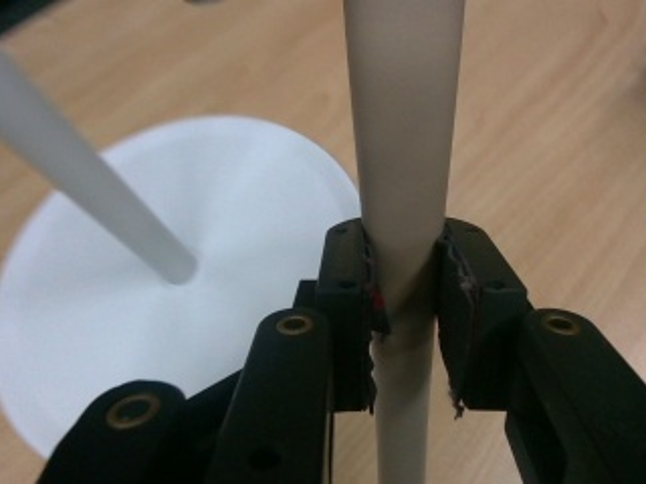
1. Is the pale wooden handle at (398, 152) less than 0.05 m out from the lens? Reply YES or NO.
NO
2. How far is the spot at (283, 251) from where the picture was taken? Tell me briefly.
About 0.243 m.
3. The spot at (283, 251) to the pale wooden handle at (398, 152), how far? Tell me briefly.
Around 0.170 m.
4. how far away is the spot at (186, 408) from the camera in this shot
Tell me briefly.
That's 0.064 m.
